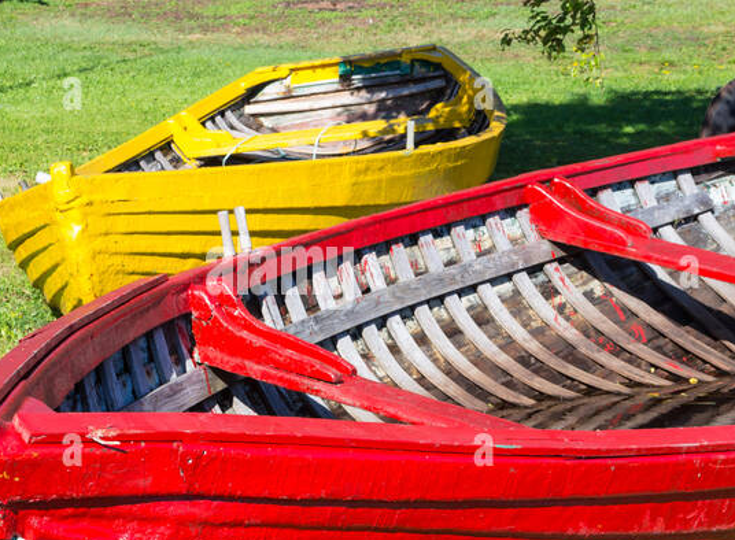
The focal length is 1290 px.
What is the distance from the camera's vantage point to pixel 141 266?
26.4ft

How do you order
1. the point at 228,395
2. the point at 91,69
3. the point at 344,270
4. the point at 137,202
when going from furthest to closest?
the point at 91,69 → the point at 137,202 → the point at 344,270 → the point at 228,395

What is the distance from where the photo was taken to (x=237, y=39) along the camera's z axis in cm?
2374

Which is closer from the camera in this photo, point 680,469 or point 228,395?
point 680,469

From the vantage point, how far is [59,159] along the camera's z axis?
43.3 ft

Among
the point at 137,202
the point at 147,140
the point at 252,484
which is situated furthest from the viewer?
the point at 147,140

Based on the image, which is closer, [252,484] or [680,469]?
[252,484]

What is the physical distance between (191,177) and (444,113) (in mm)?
3062

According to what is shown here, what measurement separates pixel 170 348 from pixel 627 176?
364 centimetres

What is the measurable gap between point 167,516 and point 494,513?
1.10m

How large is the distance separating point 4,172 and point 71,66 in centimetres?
814

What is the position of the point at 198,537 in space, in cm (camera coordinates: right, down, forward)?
(-51, 81, 382)

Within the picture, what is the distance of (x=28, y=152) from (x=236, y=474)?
1012 cm

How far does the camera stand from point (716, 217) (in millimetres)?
8475

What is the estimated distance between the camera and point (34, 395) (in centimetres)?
414

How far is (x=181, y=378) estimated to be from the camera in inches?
212

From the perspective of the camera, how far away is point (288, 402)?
19.1 ft

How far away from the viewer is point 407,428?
4.12 meters

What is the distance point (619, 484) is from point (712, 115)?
8008 millimetres

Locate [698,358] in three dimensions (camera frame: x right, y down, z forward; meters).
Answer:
(1.86, 0.50, 7.39)

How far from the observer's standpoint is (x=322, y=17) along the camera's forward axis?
26381 millimetres

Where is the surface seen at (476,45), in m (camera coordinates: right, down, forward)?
(1.85, -3.83, 22.52)

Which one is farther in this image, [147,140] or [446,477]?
[147,140]
